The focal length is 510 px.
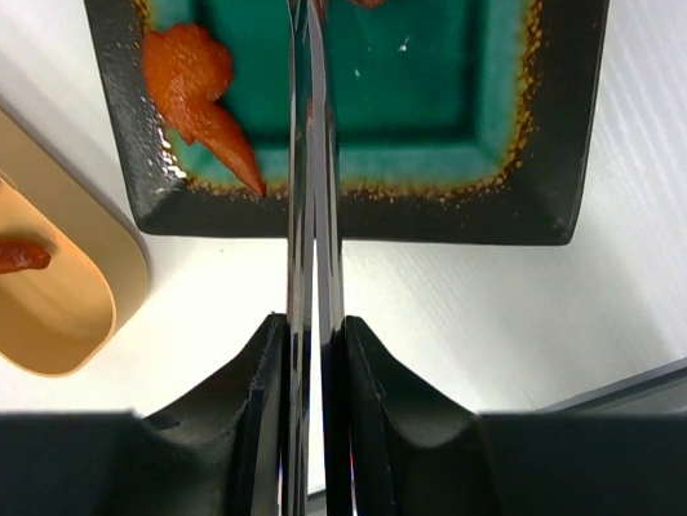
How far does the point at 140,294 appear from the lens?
0.279 metres

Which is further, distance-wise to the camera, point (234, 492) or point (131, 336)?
point (131, 336)

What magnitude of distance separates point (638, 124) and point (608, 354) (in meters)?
0.117

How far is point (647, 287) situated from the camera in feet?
0.806

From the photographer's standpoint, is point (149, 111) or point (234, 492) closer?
point (234, 492)

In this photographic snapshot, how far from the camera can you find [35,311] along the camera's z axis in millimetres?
308

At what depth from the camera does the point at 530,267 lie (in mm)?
251

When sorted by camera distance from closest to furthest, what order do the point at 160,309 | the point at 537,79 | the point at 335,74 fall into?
the point at 537,79 → the point at 335,74 → the point at 160,309

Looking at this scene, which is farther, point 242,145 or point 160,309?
point 160,309

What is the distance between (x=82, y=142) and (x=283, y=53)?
12.6cm

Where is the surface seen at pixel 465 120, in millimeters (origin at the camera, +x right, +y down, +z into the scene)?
(51, -58, 216)

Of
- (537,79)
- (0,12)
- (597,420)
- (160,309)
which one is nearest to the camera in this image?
(597,420)

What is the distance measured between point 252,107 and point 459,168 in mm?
96

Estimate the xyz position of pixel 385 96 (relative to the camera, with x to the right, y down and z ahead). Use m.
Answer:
(0.018, -0.070, 0.219)

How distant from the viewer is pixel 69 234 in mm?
240

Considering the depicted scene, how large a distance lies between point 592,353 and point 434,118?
0.488 feet

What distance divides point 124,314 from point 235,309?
6.1 cm

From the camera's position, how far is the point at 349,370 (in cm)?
10.4

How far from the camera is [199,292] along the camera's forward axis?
29.1 cm

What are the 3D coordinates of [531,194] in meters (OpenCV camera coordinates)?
(0.078, -0.026, 0.214)

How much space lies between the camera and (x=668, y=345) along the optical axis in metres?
0.256

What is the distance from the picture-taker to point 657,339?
0.840 ft

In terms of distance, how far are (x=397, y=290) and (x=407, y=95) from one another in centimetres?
10.0
